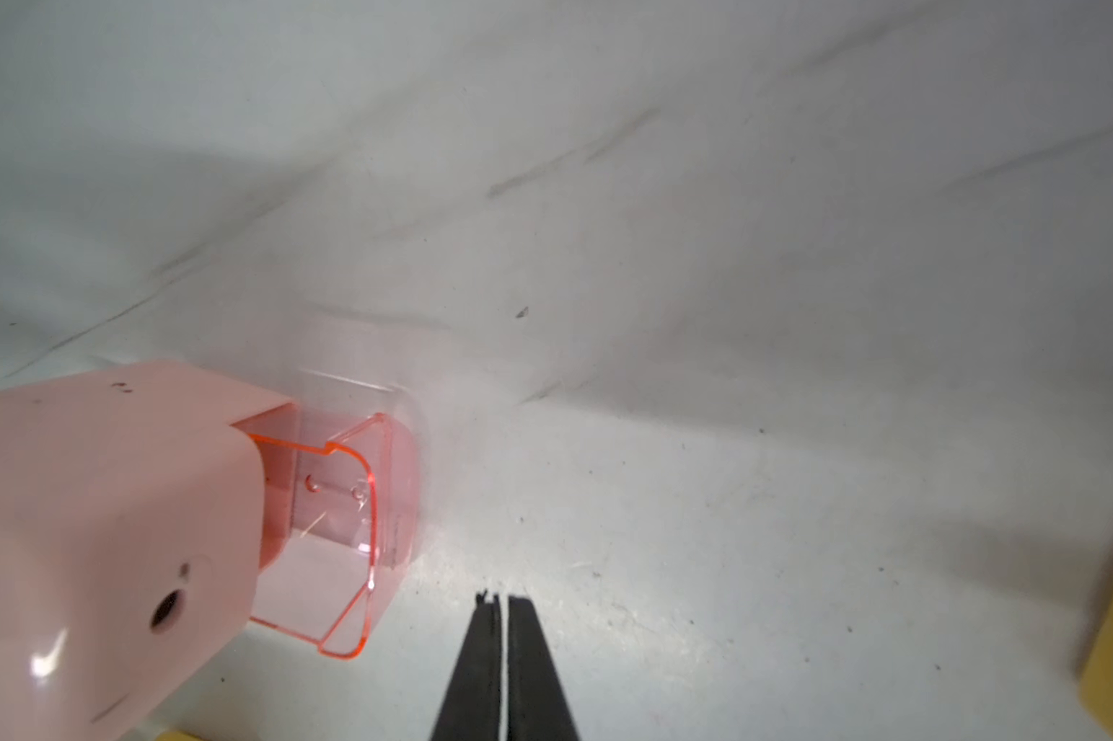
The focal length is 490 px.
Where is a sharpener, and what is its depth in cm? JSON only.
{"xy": [40, 539], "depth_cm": 8.7}
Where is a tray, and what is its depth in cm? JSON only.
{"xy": [339, 518], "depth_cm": 16.0}
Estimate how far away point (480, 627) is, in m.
0.08
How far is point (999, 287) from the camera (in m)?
0.10
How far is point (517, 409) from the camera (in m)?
0.14
